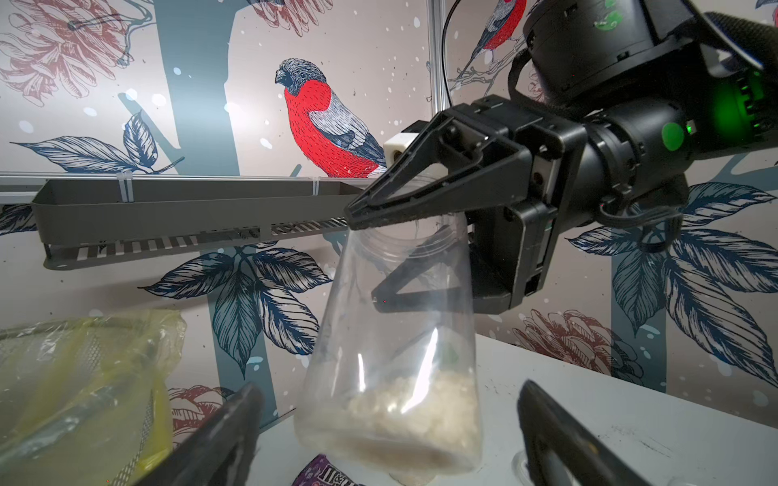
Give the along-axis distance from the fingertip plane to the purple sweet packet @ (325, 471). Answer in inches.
around 5.5 in

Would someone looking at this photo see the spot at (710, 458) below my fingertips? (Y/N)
Y

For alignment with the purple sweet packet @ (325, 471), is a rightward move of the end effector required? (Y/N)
N

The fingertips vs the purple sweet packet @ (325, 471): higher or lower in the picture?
higher

